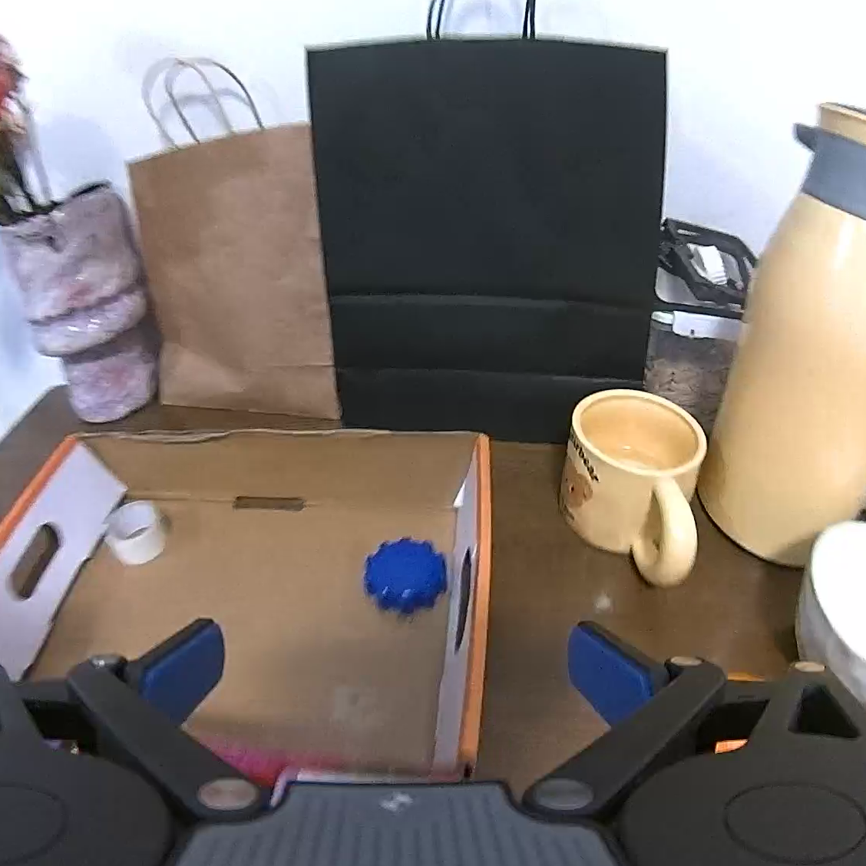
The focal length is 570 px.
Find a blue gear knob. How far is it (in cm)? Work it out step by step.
Pixel: (406, 573)
Endpoints: (365, 568), (446, 584)
Size in the image = √((446 - 365)² + (584 - 568)²) = 83 px
Real size ≈ 5.3 cm
Distance from the camera = focal length × real size / size in the image = 570 × 5.3 / 83 = 36.4 cm
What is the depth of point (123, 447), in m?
0.421
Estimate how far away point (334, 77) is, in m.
0.317
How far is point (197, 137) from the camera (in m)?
0.442
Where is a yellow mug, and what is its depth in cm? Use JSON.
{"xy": [658, 445], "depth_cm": 38.6}
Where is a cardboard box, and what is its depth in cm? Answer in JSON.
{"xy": [274, 518], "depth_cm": 42.5}
